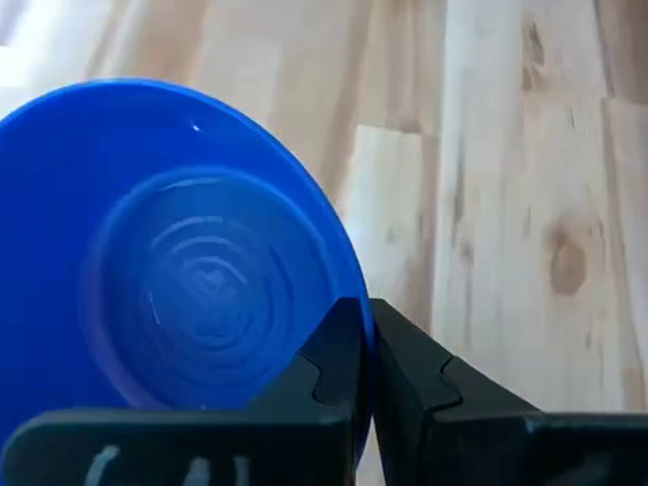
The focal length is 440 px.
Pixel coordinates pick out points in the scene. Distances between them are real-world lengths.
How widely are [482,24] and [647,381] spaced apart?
0.620 ft

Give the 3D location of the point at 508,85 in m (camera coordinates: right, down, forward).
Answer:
(0.094, -0.080, 0.221)

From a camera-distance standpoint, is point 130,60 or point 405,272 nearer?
point 405,272

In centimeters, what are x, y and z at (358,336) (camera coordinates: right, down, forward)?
(0.7, 1.8, 8.3)

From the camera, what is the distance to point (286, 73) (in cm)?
21.7

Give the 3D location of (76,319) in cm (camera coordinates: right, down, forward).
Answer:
(-7.2, 2.2, 12.7)

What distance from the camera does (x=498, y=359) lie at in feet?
0.587

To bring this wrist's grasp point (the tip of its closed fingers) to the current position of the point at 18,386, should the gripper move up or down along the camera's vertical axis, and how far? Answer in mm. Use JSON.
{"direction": "down", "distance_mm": 18}

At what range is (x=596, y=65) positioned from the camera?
228 mm

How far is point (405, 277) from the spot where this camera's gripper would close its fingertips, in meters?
0.082

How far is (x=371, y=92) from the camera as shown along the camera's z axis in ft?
0.708

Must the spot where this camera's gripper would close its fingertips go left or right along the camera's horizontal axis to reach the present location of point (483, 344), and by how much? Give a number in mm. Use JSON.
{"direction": "right", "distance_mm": 55}

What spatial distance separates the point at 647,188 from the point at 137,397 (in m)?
0.236

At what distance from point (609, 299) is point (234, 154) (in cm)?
17.4

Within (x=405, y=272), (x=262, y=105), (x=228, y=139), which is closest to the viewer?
(x=228, y=139)

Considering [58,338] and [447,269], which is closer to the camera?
[58,338]

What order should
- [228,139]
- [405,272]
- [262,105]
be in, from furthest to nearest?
[262,105] → [405,272] → [228,139]

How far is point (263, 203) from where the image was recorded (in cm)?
12.0

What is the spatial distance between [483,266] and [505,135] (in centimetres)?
6.9

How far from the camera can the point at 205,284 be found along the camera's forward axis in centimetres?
12.5

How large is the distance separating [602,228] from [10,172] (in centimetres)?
22.7

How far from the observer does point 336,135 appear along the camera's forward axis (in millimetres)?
207

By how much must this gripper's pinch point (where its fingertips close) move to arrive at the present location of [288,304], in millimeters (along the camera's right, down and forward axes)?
(-21, -3, 12)

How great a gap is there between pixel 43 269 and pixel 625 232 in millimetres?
232

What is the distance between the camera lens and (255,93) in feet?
0.696

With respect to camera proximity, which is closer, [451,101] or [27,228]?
[27,228]

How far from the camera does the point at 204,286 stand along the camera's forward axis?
12.5cm
